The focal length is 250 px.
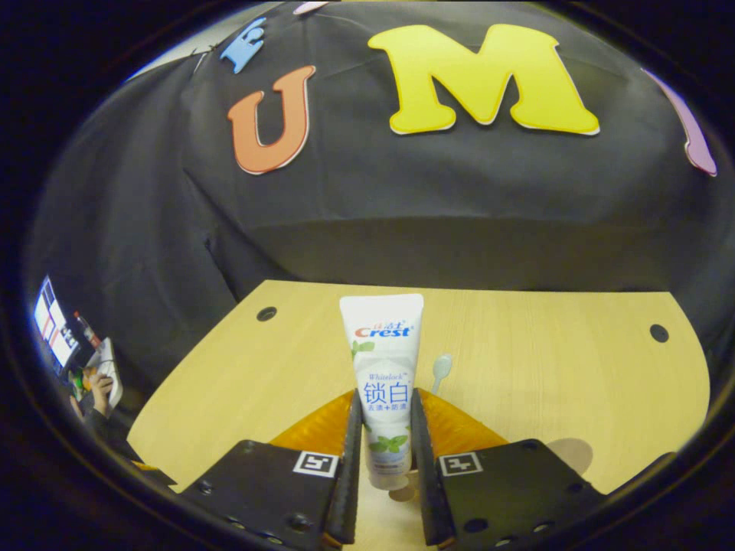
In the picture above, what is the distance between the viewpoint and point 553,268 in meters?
0.363

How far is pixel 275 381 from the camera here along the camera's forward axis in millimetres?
368

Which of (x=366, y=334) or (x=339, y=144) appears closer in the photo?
(x=366, y=334)

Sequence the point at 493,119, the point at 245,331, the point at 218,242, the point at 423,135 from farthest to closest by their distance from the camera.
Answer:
the point at 218,242 > the point at 245,331 > the point at 423,135 > the point at 493,119

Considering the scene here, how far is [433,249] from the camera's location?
457 millimetres

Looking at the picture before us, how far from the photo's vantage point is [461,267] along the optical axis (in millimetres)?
455

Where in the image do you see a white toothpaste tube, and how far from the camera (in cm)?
[384,360], 10.8 cm

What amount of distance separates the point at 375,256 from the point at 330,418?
0.444 metres

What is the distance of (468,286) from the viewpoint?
473 mm

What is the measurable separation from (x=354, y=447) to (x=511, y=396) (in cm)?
27.5

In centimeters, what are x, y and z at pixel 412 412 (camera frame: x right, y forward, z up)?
(2.1, 10.5, -7.8)

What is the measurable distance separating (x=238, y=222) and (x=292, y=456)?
0.747m

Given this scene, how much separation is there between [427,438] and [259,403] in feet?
1.189

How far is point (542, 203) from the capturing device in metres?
0.311

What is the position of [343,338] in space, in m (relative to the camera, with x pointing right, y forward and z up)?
(-0.046, 0.440, -0.132)

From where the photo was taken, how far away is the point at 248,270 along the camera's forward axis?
763 millimetres

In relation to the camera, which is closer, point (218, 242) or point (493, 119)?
point (493, 119)

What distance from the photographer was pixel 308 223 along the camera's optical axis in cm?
54.6
